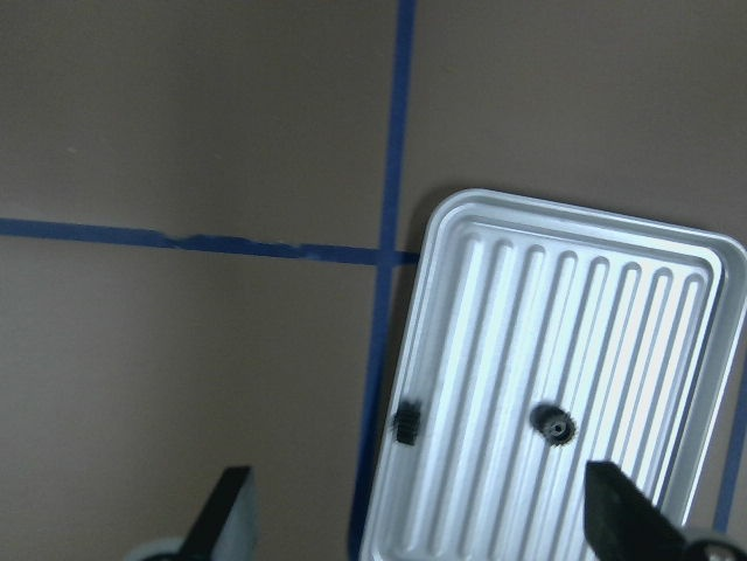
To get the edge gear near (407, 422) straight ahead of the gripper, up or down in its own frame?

Down.

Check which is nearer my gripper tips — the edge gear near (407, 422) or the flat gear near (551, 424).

The edge gear.

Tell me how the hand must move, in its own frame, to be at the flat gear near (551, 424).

Right 9.5 cm, down 4.9 cm, forward 16.8 cm.

